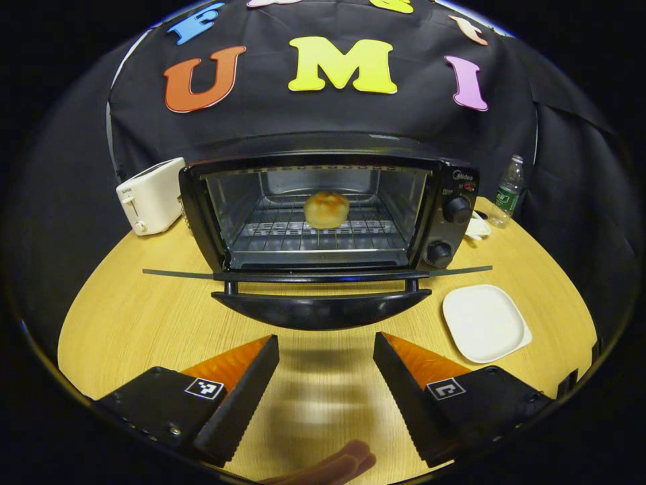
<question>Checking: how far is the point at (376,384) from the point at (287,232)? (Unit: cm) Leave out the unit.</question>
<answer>25.3</answer>
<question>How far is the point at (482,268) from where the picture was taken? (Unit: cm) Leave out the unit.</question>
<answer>27.9</answer>
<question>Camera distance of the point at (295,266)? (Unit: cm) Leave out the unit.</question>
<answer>26.5</answer>
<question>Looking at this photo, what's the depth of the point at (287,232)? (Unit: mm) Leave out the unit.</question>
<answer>314</answer>
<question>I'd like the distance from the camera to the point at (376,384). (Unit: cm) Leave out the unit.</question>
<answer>16.1</answer>
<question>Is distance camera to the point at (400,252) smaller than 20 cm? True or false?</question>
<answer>false</answer>
